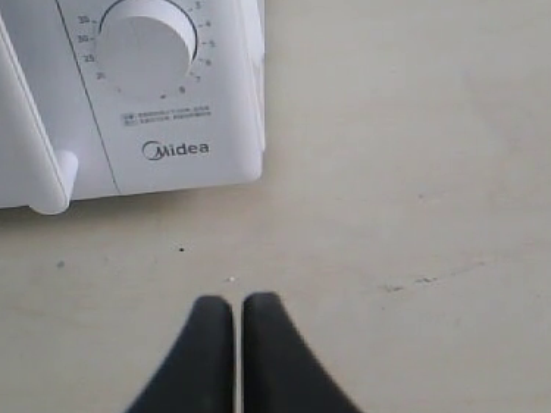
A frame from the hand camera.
Please report how much more distance separates the camera from the spot at (416, 62) than from the spot at (171, 77). (in m)

The gap is 0.171 metres.

Is the spot at (542, 113) less than 0.2 metres out from the lens?

no

From the camera, how far is the spot at (470, 228) in m?

Around 0.376 metres.

The spot at (44, 106) further away than the spot at (425, 87)?

no

Need depth of the spot at (38, 18) from the camera. (in m)

Roughly 0.329 metres.

How far apart are the spot at (470, 228) and the spot at (38, 18) in real space, point to point in m?

roughly 0.236 metres

